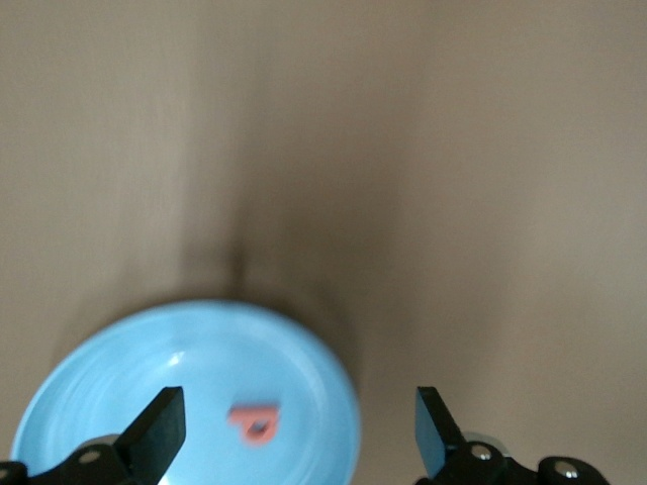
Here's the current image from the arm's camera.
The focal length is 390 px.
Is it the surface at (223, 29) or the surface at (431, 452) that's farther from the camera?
the surface at (223, 29)
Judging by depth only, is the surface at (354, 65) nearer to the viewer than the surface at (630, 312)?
yes
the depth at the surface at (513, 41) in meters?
0.259 meters
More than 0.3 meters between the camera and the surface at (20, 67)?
no
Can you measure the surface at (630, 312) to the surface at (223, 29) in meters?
0.370 meters
